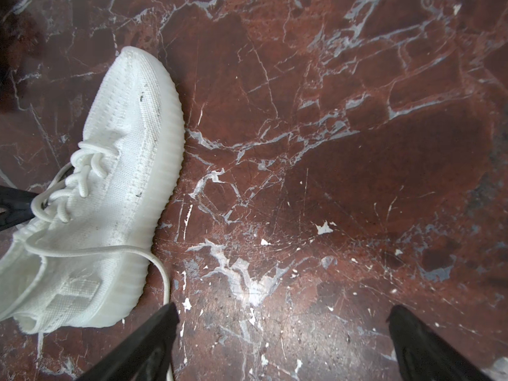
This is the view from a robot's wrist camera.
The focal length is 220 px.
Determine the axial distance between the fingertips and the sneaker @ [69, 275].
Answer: ~2.2 in
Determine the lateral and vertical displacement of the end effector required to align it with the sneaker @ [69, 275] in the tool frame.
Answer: left 6.0 in / down 1.4 in
